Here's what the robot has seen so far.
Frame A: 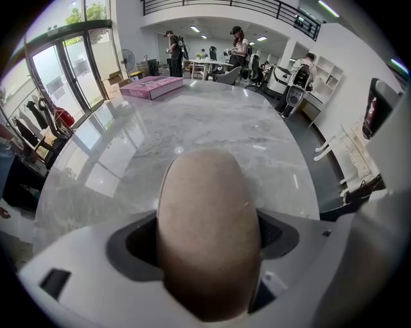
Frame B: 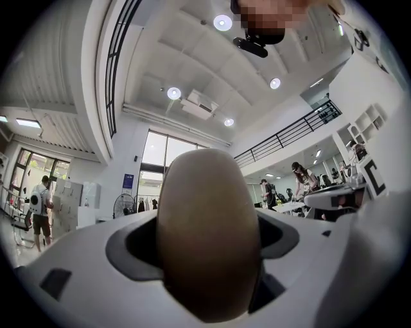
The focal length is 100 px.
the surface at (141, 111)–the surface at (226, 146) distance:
476.9 centimeters.
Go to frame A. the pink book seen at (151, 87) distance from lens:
21.8 centimeters.
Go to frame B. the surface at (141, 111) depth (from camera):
307.5 centimeters.
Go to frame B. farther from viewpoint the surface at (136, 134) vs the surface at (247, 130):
The surface at (247, 130).
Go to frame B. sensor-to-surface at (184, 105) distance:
354.5 centimeters.
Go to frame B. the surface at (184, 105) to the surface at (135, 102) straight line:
217.2 centimeters.
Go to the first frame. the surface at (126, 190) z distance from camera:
11.0 centimeters.
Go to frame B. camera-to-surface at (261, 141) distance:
412.5 centimeters.
